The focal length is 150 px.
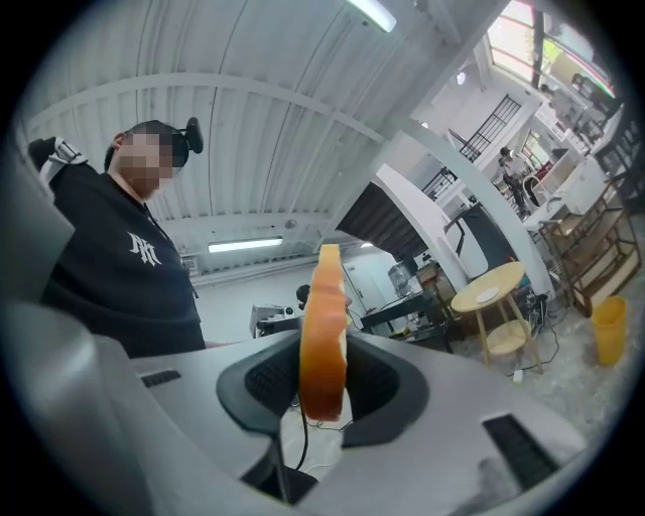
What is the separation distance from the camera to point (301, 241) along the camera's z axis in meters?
3.250

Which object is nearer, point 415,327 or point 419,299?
point 419,299

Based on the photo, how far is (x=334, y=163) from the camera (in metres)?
1.932

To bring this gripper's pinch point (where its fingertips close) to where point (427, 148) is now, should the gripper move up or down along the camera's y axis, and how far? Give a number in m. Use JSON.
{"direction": "up", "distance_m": 1.257}

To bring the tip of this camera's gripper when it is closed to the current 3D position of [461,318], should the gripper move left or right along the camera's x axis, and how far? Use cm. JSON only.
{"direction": "right", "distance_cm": 155.7}

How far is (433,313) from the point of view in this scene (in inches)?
65.67

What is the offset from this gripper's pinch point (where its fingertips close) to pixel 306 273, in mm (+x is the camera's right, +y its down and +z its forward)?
(-416, 366, 3785)

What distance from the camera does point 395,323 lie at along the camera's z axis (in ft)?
6.722

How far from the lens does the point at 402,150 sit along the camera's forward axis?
4.684 metres

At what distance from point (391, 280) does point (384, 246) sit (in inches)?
37.80

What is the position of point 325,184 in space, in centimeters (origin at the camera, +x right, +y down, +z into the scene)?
(2.5, -111.0, 222.2)

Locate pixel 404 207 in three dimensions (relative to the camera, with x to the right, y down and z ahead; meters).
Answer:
(1.084, -0.671, 1.858)

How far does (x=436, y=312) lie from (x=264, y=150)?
109.82 inches

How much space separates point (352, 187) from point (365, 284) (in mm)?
3041

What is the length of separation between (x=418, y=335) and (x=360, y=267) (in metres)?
3.285

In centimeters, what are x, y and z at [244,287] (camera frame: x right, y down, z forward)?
(-171.2, 66.1, 308.3)

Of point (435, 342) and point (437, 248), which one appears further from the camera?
point (437, 248)

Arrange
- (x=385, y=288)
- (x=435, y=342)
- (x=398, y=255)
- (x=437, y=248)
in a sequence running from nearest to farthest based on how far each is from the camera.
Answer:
(x=435, y=342), (x=437, y=248), (x=398, y=255), (x=385, y=288)

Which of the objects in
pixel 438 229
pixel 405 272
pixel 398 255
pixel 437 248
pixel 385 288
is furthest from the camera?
pixel 385 288

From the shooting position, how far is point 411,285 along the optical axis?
232.7 centimetres

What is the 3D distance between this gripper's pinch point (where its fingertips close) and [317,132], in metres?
1.964

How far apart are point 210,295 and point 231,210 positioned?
1.974 metres

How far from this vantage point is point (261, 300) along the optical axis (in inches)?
121.93

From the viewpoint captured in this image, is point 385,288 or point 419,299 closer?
point 419,299

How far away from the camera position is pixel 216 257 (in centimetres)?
253.9

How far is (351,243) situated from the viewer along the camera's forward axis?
4172mm

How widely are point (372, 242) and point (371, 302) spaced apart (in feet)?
5.937
